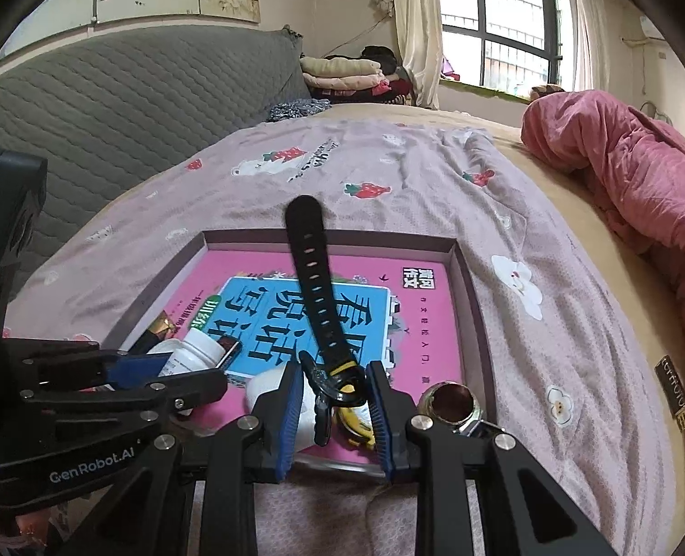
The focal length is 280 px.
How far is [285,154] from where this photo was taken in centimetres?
60.3

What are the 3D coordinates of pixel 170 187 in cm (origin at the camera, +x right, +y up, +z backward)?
(-38.1, 21.0, -51.6)

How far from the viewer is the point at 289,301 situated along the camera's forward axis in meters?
0.250

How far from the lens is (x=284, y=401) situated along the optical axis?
0.088 metres

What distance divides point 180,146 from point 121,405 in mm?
939

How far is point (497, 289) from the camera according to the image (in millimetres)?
243

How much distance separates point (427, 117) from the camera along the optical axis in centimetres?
111.0

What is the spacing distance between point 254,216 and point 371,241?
0.195 metres

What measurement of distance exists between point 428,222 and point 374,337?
0.690 ft

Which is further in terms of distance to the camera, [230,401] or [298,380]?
[230,401]

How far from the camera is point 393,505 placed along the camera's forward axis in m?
0.119

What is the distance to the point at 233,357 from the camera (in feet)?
0.648

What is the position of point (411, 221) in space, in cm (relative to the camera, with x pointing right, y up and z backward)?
(9.2, 7.7, -36.1)

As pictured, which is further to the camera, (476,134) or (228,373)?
(476,134)

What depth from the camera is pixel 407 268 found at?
11.06 inches

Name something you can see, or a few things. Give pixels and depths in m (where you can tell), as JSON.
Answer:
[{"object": "metal fitting", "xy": [453, 403], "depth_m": 0.131}, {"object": "grey quilted headboard", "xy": [134, 93]}]

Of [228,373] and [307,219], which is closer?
[307,219]

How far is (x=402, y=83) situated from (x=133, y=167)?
2.132m
